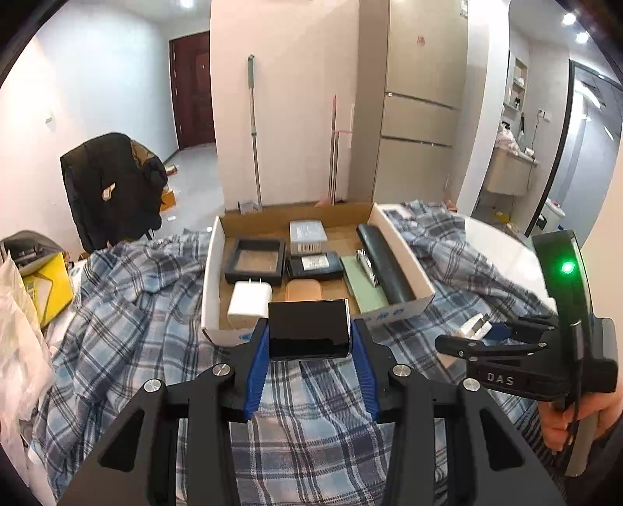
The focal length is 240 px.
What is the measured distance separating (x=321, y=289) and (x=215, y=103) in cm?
152.0

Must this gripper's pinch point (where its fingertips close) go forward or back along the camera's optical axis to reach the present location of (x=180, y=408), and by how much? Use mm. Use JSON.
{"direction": "back", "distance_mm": 72}

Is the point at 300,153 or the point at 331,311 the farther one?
the point at 300,153

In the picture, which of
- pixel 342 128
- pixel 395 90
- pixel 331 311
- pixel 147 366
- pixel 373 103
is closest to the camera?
pixel 331 311

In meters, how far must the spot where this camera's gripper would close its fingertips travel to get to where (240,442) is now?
0.132

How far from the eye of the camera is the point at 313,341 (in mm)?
118

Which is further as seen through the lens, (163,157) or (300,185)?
(163,157)

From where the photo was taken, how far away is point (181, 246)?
316mm

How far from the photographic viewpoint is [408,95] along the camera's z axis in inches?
36.63

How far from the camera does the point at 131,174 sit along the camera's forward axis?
0.946m

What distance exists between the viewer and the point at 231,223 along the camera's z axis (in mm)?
326

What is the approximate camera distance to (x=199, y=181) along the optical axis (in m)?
2.330

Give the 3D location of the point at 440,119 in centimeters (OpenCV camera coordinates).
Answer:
(72.7, -80.7, 102.1)

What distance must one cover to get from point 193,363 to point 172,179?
9.754 ft

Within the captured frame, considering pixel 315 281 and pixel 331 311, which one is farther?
pixel 315 281

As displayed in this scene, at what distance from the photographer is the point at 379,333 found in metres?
0.242

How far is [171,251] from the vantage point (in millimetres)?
307

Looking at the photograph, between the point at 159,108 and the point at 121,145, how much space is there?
2660 millimetres

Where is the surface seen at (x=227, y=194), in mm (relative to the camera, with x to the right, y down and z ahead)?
(-612, -502, 1631)

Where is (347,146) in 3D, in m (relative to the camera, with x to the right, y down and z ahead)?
(0.259, -0.821, 1.530)

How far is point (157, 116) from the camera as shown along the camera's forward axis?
97.04 inches

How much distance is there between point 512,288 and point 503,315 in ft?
0.134

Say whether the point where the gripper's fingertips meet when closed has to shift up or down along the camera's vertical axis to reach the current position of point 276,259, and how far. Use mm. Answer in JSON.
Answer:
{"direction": "up", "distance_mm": 39}

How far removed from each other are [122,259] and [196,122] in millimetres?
4102

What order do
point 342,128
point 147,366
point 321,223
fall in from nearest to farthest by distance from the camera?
point 147,366 < point 321,223 < point 342,128

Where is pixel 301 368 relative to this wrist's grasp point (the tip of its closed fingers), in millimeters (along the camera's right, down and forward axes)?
(-9, 65, 81)

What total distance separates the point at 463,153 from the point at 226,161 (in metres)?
1.672
